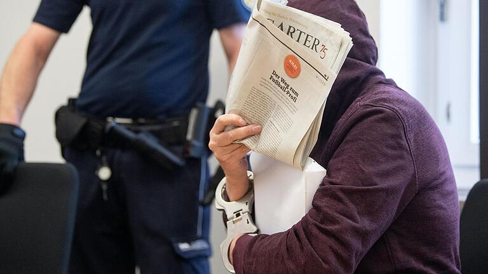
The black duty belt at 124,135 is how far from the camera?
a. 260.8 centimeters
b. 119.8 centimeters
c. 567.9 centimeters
a
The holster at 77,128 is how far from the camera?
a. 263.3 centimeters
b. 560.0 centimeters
a
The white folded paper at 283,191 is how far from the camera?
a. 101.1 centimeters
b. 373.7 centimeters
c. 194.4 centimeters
c
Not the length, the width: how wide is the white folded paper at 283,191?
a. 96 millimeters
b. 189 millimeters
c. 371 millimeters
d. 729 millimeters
b
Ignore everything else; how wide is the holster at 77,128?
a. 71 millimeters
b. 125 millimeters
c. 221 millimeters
b
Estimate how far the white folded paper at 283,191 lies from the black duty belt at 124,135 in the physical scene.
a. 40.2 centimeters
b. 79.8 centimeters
b
